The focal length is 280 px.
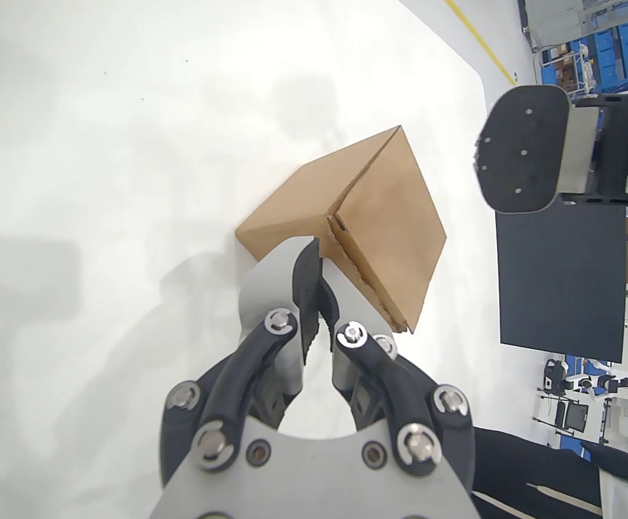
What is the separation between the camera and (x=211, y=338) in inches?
6.28

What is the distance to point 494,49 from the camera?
2900 mm

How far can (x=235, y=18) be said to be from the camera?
0.173 m

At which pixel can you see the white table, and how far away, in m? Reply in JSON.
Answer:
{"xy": [130, 128], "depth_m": 0.135}

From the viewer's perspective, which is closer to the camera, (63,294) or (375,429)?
(375,429)

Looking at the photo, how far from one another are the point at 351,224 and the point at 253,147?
4.11 inches

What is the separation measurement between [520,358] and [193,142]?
4770 mm

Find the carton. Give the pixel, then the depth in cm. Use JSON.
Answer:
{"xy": [382, 226], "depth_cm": 13.4}

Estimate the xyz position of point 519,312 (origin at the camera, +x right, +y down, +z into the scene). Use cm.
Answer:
(75.2, 19.4, 96.8)

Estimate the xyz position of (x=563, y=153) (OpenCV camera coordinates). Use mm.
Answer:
(121, -52, 125)

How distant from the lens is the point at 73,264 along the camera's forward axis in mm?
119

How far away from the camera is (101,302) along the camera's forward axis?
125 mm

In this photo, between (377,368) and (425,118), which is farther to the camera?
(425,118)

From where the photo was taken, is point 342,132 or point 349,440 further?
point 342,132

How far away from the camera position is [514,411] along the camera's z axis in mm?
3474

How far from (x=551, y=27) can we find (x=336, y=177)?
6645mm

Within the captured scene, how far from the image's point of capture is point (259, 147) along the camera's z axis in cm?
18.5

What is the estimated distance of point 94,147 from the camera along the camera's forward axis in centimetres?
12.5

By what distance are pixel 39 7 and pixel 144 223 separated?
10.7cm
